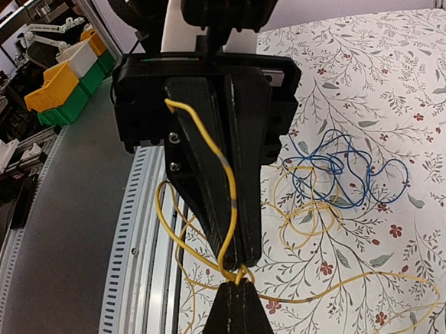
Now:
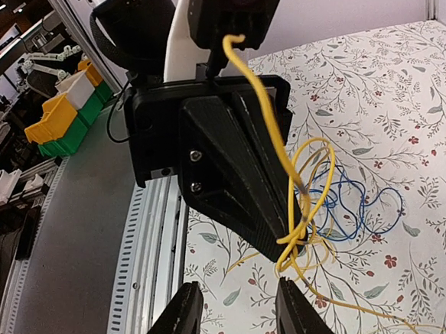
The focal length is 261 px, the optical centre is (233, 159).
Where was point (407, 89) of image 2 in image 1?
[413, 70]
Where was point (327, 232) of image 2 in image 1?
[332, 199]
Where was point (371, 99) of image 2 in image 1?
[377, 76]
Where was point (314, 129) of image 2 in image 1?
[320, 100]
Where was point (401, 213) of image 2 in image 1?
[406, 185]
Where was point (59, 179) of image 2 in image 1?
[57, 148]
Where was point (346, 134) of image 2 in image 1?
[353, 106]
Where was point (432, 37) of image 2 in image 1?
[439, 24]
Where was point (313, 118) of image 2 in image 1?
[319, 90]
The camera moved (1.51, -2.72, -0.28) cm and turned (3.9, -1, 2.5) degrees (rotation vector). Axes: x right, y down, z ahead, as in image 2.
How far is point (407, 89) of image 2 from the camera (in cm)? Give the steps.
Match in image 1: (413, 70)
Lens distortion: too large to triangulate
Depth ≈ 40.6 cm
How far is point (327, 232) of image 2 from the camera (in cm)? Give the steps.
Match in image 1: (332, 199)
Lens distortion: too large to triangulate
Depth ≈ 31.2 cm
